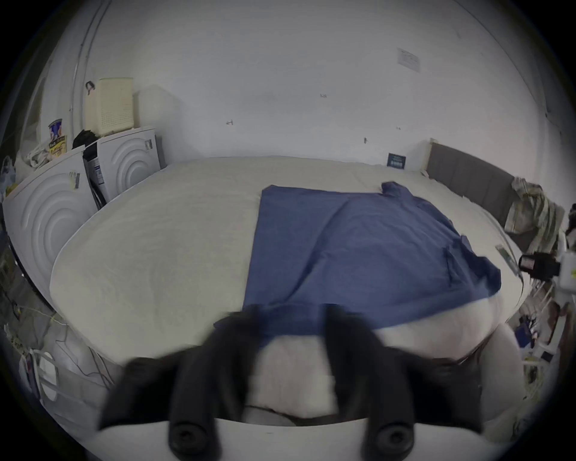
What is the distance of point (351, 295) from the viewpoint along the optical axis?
0.767 ft

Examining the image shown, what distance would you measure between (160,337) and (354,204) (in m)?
0.522

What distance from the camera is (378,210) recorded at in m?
0.445

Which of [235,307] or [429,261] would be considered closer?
[235,307]

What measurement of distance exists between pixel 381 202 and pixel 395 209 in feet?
0.166

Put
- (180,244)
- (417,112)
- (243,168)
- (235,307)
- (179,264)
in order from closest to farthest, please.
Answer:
(235,307) → (179,264) → (180,244) → (243,168) → (417,112)

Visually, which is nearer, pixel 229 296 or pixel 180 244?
pixel 229 296

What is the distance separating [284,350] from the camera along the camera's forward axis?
171mm

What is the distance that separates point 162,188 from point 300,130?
92.3cm

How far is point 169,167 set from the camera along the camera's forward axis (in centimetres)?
88.4

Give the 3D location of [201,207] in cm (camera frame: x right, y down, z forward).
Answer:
(-24.2, -6.5, 43.5)

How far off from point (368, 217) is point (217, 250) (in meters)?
0.367

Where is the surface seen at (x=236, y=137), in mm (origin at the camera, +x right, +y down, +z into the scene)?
(-366, -668, 1067)

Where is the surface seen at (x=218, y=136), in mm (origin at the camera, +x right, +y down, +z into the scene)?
(-509, -688, 1056)

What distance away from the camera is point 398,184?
0.552 m

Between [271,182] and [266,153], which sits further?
[266,153]

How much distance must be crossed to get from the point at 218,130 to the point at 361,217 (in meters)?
1.160

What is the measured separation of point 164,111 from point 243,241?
142.8cm

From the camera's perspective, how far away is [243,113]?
3.188ft

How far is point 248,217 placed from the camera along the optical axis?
405 millimetres

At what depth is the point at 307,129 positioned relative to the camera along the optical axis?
1037mm

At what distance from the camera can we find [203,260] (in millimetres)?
285

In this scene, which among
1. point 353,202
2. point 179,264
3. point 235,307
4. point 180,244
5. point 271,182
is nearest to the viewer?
point 235,307
